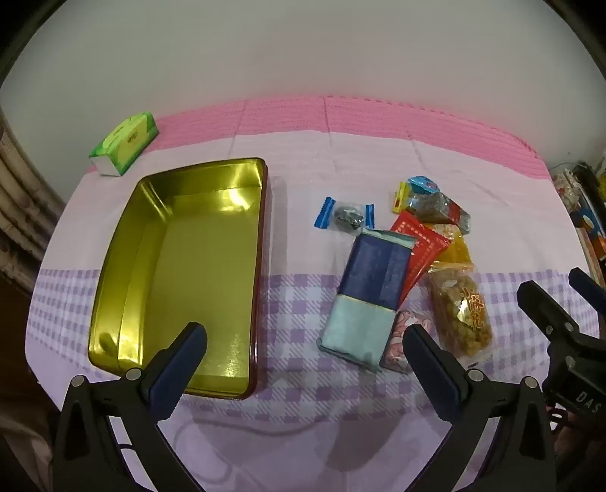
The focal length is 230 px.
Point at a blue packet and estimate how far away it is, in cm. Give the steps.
Pixel: (348, 217)
Opposite edges: (319, 212), (374, 221)
Span in the image = sqrt((374 - 319)^2 + (221 - 212)^2) = 56 px
Actual span ≈ 6.1 cm
Distance = focal length * actual span / span in the image = 230 * 6.1 / 56 = 25.1 cm
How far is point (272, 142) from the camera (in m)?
0.328
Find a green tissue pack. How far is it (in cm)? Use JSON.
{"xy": [123, 145], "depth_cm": 29.7}
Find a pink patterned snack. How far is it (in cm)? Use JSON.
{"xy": [394, 361], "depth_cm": 16.7}
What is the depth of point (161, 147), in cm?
35.0
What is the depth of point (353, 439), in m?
0.149
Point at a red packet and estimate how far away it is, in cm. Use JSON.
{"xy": [430, 243], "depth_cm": 20.3}
